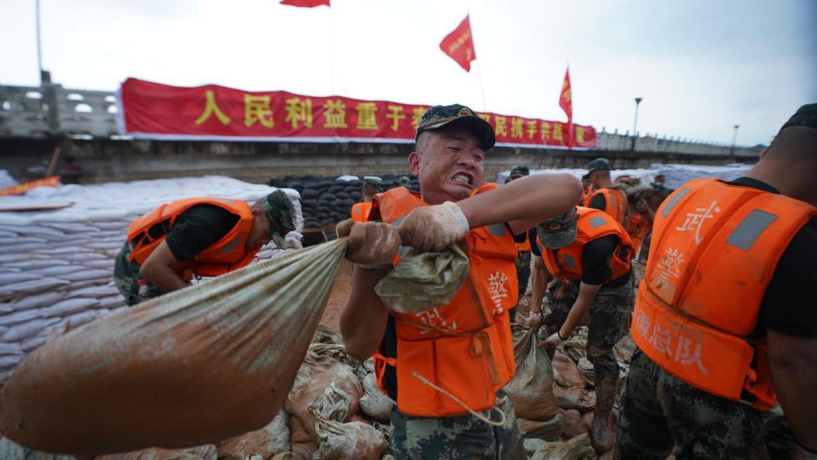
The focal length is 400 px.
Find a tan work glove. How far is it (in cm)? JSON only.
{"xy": [434, 227], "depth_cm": 95.4}
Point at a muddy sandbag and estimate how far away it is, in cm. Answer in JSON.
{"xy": [532, 379], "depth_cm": 211.1}
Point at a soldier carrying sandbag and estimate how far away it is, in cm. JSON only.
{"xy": [582, 292], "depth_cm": 208.0}
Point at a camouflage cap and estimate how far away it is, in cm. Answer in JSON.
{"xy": [458, 118], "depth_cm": 118.5}
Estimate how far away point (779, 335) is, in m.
1.108
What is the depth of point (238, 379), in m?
0.784
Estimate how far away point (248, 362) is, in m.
0.797
